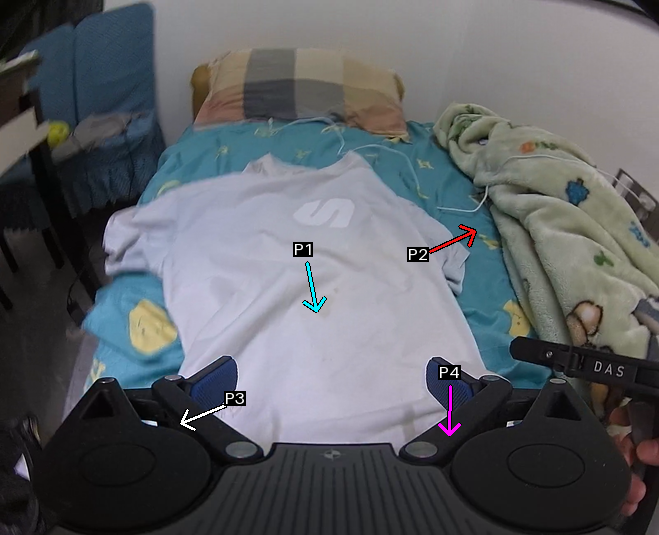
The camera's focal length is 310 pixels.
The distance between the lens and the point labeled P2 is 0.571 metres.
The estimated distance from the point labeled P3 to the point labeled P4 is 0.070 metres.
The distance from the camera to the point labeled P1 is 0.334 metres.
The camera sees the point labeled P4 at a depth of 0.065 metres.
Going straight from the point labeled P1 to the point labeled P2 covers 0.412 metres.
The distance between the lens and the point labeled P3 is 0.070 metres.
